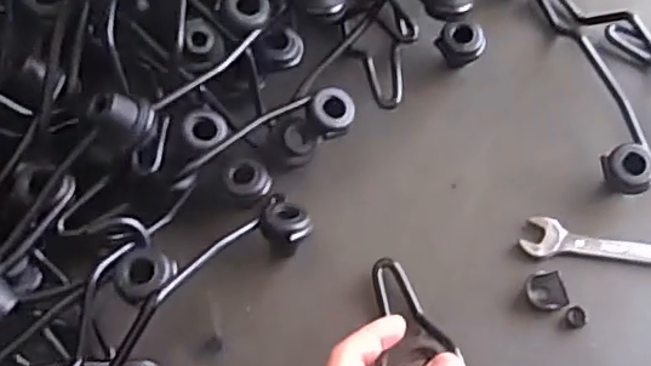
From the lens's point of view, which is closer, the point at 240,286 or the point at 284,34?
the point at 240,286

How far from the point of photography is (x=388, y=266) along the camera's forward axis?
45.4 cm

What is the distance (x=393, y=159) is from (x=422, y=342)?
0.466ft

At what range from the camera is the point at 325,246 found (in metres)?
0.474

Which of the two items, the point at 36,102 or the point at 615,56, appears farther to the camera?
the point at 615,56

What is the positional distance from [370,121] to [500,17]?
14.6 cm

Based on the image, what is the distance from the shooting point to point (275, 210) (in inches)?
18.19

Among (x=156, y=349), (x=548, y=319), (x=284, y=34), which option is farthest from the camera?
(x=284, y=34)

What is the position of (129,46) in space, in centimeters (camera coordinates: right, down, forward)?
(-12.9, -9.0, 49.3)

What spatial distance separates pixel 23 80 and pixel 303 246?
199 millimetres

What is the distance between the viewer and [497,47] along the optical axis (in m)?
0.546

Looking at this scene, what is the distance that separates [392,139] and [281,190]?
89 millimetres

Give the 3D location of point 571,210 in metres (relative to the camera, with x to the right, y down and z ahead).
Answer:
(0.168, 0.018, 0.460)

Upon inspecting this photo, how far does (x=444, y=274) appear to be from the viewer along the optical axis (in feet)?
1.491

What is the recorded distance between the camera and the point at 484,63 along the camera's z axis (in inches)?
21.22

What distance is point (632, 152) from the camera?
44.0 cm

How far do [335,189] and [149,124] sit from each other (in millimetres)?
138

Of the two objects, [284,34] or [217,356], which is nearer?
[217,356]

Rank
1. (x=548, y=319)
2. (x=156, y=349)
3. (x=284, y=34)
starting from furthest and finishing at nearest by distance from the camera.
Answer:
(x=284, y=34), (x=156, y=349), (x=548, y=319)

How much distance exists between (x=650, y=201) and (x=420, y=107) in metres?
0.180

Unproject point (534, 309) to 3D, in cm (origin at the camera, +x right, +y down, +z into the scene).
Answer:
(13.3, 8.1, 43.0)

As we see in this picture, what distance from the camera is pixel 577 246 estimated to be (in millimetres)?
441

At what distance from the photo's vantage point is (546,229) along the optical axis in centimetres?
45.1
